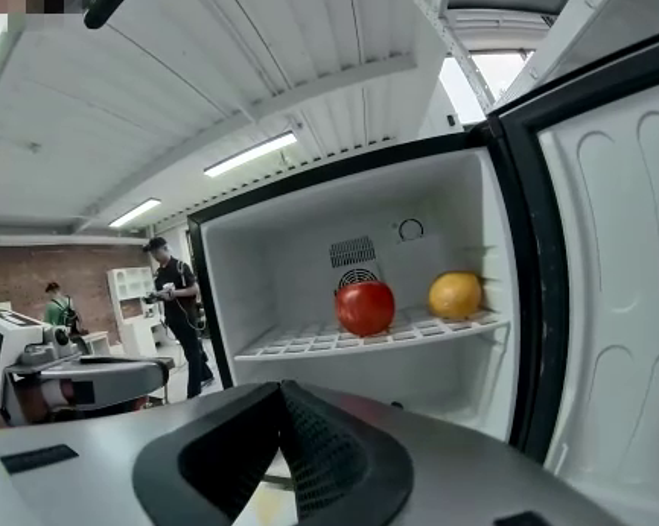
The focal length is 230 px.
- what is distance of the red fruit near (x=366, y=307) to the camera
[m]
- 0.28 m.
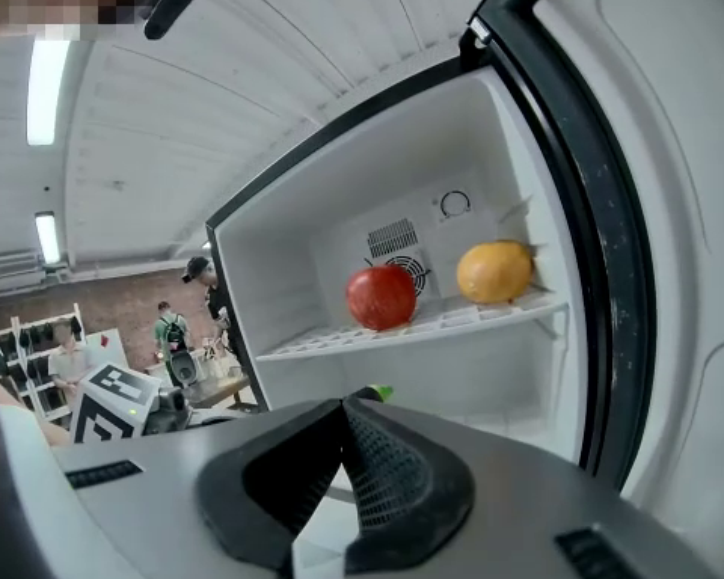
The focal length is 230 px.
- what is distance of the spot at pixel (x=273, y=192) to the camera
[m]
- 0.24 m.
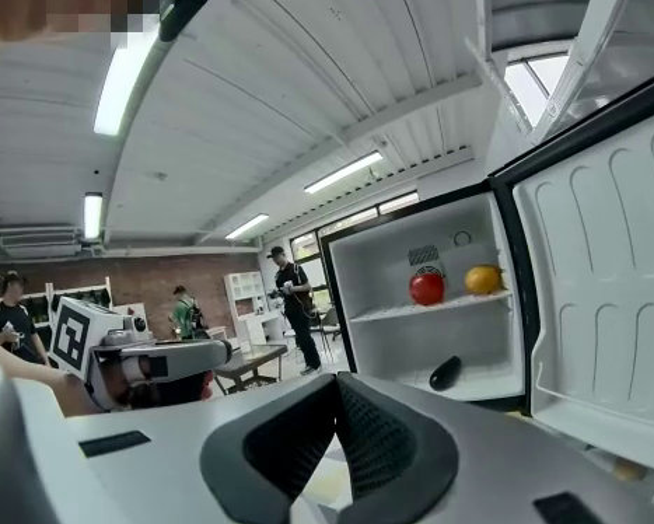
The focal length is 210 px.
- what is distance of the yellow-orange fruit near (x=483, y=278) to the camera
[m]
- 0.36 m.
